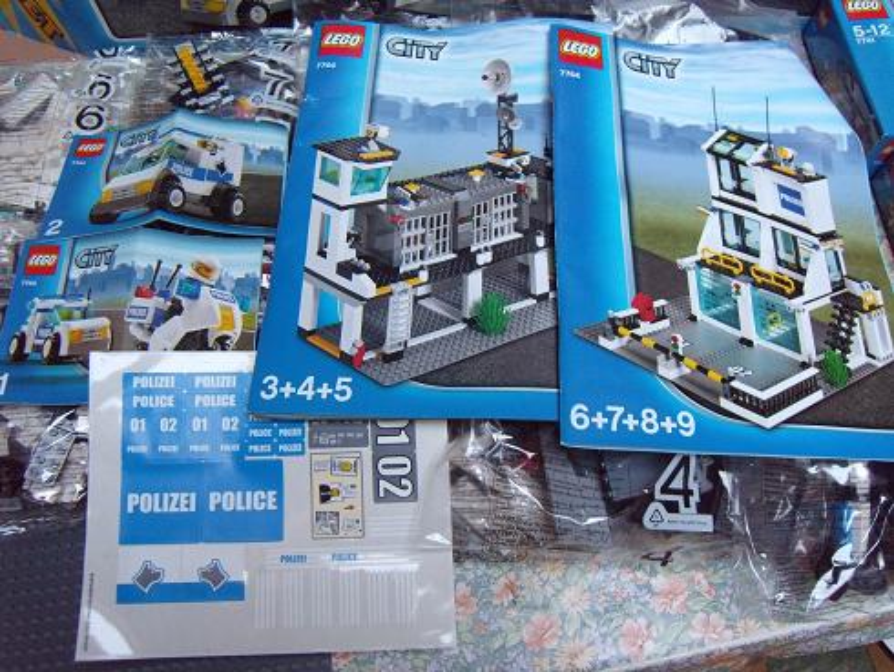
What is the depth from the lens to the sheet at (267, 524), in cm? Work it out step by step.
Opposite edges: (87, 506), (451, 506)
Real size parallel to the image plane: about 20.8 cm
Size in pixels = 451 - 87 = 364 px
Focal length: about 720 px
Distance = focal length * real size / size in pixels = 720 * 20.8 / 364 = 41.1 cm
